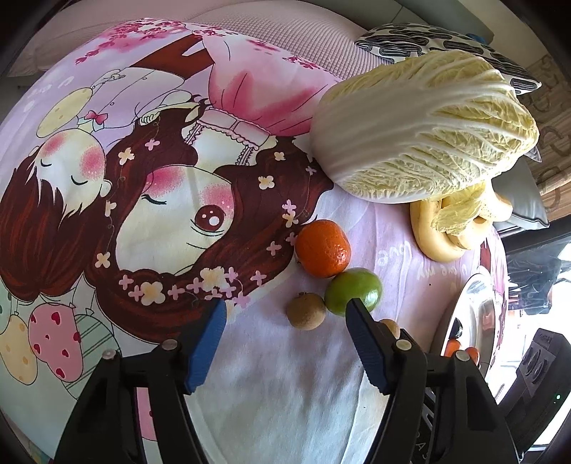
How far is the surface at column 430, row 96 from the surface at column 176, row 241 in cm? A rough figure will do. Answer in a sentence.
The direct distance between the surface at column 430, row 96 and the surface at column 176, row 241 works out to 18 cm.
Determine whether the surface at column 356, row 180 is positioned at a distance of less than 9 cm from the camera.
nope
Find the distance between the surface at column 430, row 96 and the camera. In cm, please. A rough figure will do. Answer in a sentence.
The camera sees the surface at column 430, row 96 at a depth of 8 cm.
If I'm looking through this camera, how far away is the surface at column 306, row 378 in cm? A rough figure will do. Answer in a sentence.
The distance from the camera to the surface at column 306, row 378 is 14 cm.
